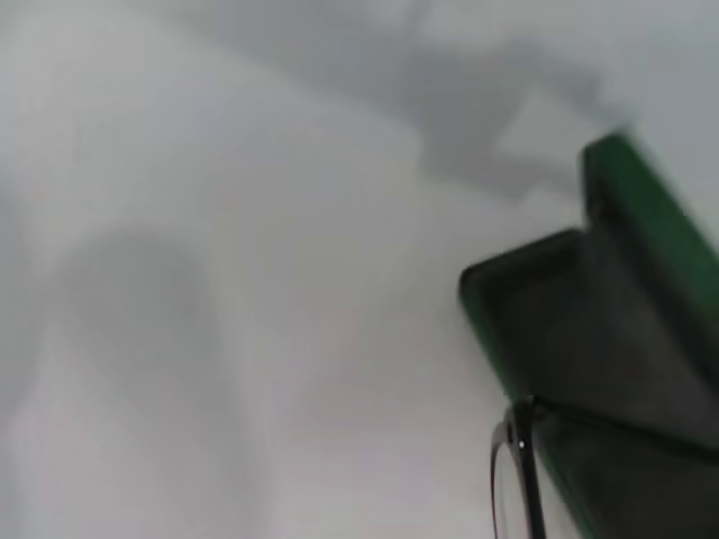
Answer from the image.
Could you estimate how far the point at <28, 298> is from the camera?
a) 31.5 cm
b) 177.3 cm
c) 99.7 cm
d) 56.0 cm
a
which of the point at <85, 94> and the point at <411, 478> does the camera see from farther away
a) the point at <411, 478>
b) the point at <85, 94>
b
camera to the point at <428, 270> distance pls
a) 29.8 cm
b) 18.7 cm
a
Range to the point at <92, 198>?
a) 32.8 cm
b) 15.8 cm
a
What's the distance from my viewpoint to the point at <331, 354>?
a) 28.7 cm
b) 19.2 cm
a
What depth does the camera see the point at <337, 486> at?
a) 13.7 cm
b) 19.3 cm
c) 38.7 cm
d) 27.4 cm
d
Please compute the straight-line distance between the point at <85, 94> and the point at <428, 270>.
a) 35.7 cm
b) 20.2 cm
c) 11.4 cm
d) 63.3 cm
b
